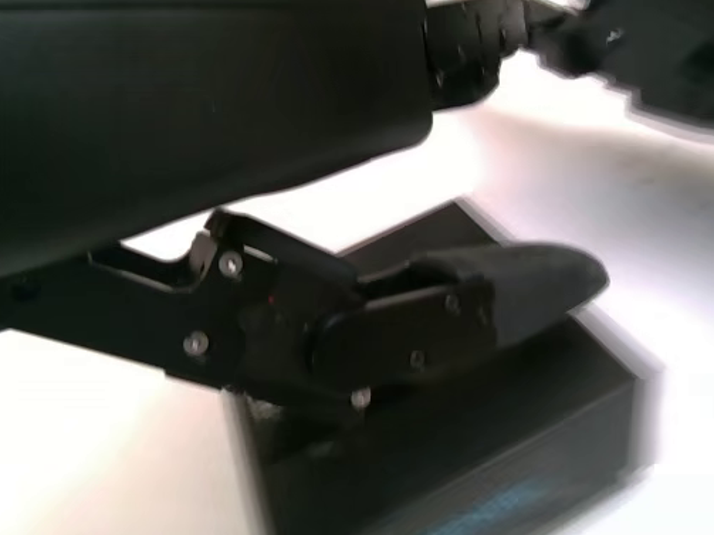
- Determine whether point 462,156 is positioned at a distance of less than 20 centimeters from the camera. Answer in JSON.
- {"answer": false}
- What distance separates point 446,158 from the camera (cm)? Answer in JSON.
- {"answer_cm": 29.3}
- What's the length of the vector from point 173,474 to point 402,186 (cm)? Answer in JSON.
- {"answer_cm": 16.8}
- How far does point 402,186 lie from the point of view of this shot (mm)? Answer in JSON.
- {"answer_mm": 287}
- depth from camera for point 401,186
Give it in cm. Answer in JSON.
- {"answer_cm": 28.7}
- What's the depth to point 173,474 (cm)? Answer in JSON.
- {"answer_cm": 20.9}
